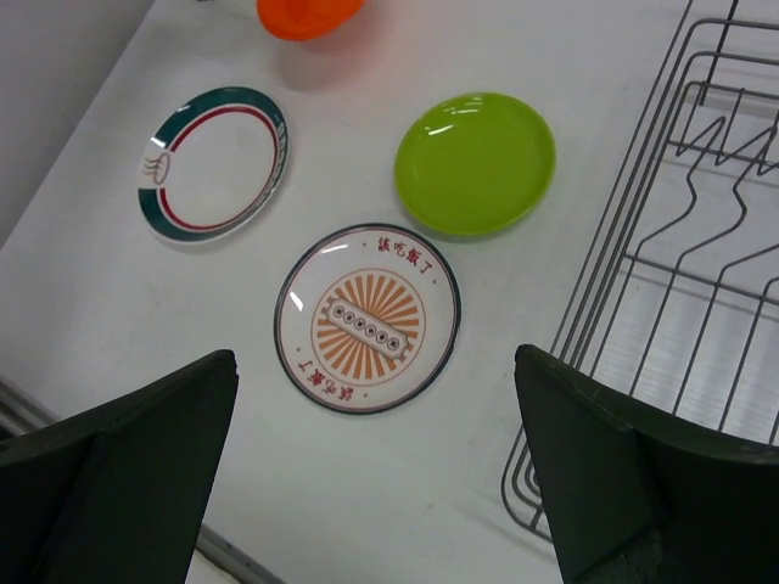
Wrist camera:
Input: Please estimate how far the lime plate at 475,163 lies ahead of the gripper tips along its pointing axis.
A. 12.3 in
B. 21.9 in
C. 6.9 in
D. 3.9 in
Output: A. 12.3 in
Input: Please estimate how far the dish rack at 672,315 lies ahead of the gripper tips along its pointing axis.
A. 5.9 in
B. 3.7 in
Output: A. 5.9 in
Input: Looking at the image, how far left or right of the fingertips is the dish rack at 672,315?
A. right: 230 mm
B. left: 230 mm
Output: A. right: 230 mm
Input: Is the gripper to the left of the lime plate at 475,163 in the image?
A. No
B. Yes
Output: B. Yes
